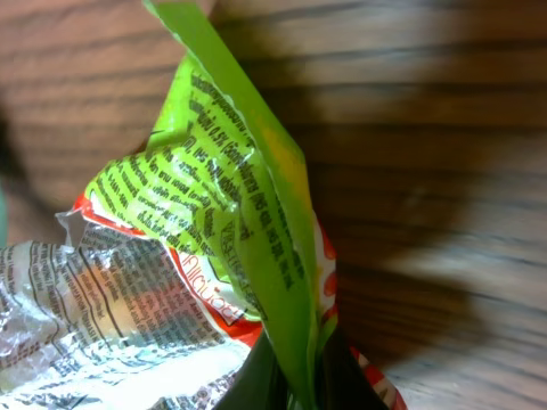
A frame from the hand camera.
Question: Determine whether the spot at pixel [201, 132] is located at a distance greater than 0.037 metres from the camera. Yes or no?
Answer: Yes.

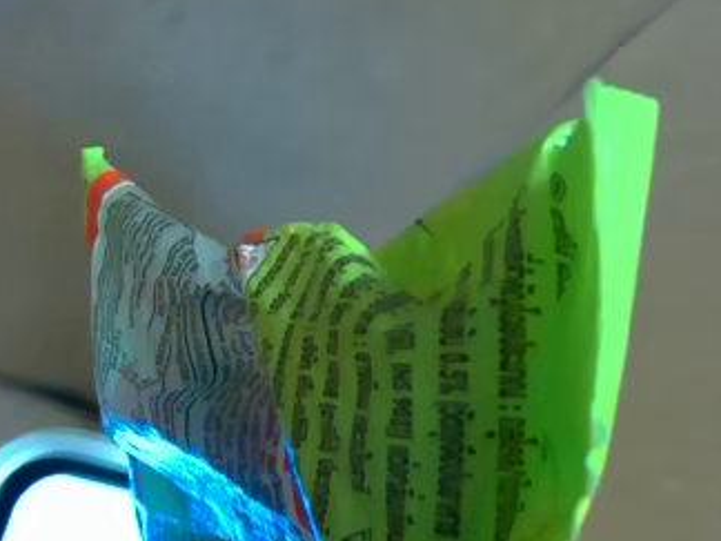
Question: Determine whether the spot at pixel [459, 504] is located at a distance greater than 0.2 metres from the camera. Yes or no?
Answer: No.

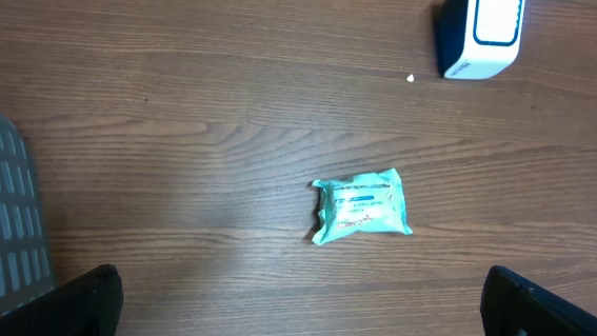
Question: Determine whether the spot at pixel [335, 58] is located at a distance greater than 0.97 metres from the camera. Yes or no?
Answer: No.

